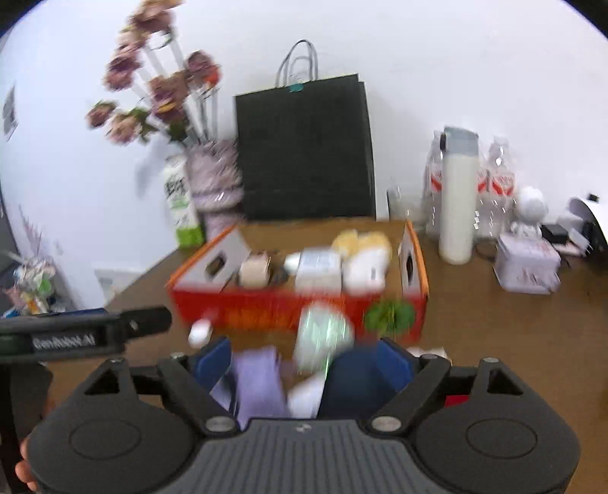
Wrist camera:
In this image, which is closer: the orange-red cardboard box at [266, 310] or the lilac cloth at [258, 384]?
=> lilac cloth
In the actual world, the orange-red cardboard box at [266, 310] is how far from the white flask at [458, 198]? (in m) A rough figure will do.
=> 0.34
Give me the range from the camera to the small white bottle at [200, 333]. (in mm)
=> 347
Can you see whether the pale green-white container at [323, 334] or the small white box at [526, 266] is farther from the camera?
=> small white box
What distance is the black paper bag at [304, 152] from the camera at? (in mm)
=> 472
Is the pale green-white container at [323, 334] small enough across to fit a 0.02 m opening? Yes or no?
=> no
